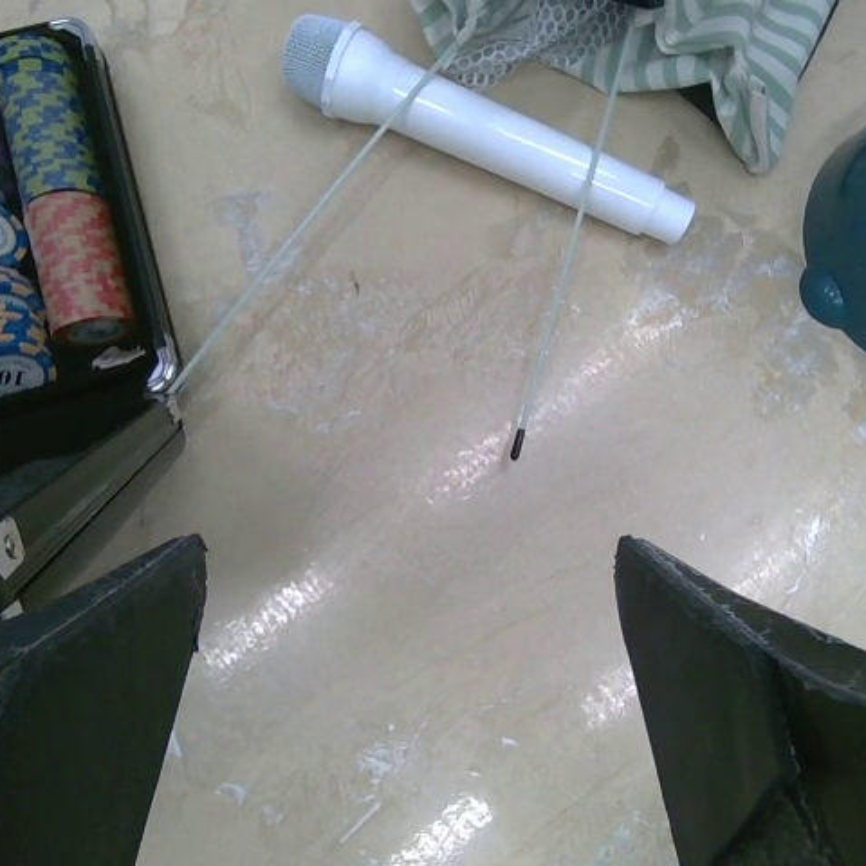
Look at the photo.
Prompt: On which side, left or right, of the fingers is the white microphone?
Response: To reach the white microphone, the hand has to go left.

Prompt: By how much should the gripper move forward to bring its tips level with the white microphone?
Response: Depth-wise, along the approach, the white microphone lies in front of the fingers by 29.9 cm.

